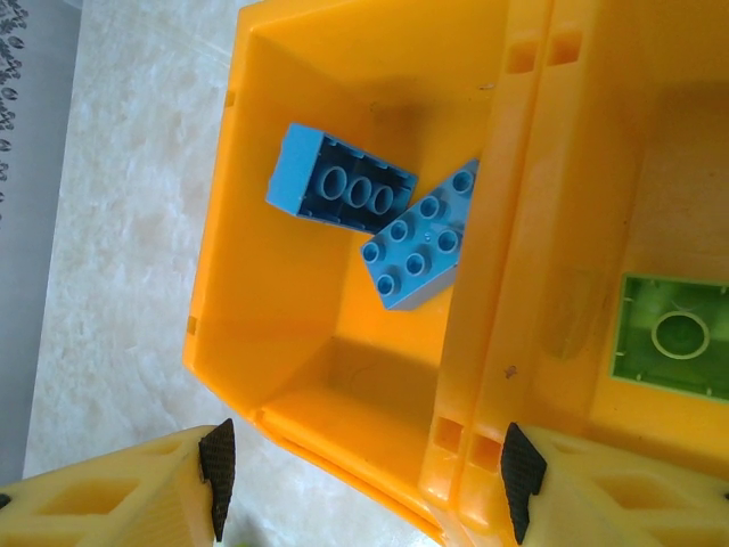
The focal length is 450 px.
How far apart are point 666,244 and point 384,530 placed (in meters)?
0.167

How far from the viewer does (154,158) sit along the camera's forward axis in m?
0.369

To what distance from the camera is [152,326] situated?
35.1 cm

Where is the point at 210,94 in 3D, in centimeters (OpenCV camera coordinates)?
(-11.3, -13.4, 32.4)

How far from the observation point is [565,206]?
9.5 cm

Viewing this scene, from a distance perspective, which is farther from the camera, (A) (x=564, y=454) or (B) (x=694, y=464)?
(B) (x=694, y=464)

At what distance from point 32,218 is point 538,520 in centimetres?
63.7

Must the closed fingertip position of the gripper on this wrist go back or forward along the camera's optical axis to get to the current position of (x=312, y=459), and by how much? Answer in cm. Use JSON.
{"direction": "forward", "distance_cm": 8.5}

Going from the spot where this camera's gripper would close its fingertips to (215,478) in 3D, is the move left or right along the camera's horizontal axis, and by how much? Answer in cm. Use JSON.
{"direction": "left", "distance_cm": 2.9}

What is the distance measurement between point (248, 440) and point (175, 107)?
10.26 inches

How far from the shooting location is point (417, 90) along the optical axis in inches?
7.44

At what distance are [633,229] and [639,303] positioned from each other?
0.032 metres

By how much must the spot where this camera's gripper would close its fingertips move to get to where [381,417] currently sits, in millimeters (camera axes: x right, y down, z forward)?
(7, 26, 103)

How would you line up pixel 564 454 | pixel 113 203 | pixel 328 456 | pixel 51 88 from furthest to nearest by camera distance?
1. pixel 51 88
2. pixel 113 203
3. pixel 328 456
4. pixel 564 454

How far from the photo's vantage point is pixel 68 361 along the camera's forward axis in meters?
0.450

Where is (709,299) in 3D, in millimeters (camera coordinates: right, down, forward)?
(94, 6, 120)

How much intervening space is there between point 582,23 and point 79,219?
50.4cm

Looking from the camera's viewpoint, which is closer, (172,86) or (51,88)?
(172,86)

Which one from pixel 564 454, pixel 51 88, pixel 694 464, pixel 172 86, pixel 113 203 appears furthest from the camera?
pixel 51 88

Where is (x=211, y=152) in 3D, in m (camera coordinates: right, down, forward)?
(-0.109, -0.090, 0.318)

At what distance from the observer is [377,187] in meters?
0.191

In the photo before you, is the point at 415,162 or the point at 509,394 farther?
the point at 415,162

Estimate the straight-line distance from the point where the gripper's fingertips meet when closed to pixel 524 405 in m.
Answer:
0.035

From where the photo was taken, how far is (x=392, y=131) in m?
0.214

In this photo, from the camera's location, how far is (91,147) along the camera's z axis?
0.455 m

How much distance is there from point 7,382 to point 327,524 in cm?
50.8

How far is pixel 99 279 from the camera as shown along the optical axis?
419 millimetres
